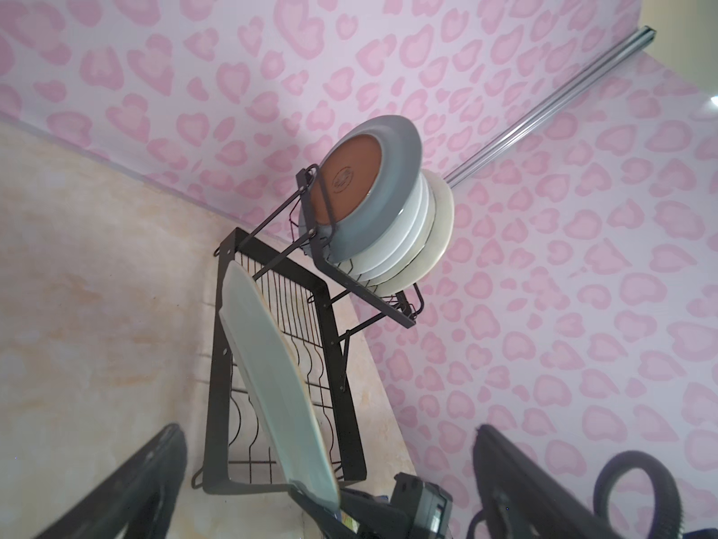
**Question:** Can you measure the point at <662, 192> to the point at <518, 133>? Answer in inches.
**Answer:** 12.8

**Question:** what depth is the point at <168, 86> at
Answer in inches.
**Answer:** 18.1

**Question:** Going by depth from the camera, is the point at <535, 176> the nearer one relative to the point at <500, 510>? Yes or no?
**Answer:** No

**Question:** Is the point at <404, 470> nearer to the point the photo was taken from than the point at <518, 133>? Yes or no?
**Answer:** Yes

**Question:** i need the depth for the point at <500, 109>
Answer in inches.
**Answer:** 32.5

